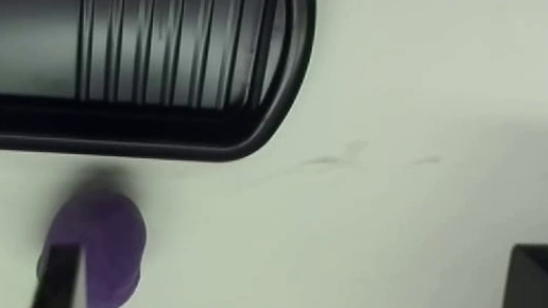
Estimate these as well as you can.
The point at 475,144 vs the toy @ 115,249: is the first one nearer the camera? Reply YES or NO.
NO.
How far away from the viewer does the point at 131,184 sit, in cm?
51.0 centimetres.
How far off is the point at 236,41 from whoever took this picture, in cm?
46.5 centimetres.
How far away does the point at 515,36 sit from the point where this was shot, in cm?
50.4 centimetres.
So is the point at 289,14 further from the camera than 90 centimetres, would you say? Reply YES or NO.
NO.
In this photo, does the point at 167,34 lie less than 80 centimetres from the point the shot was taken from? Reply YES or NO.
YES.
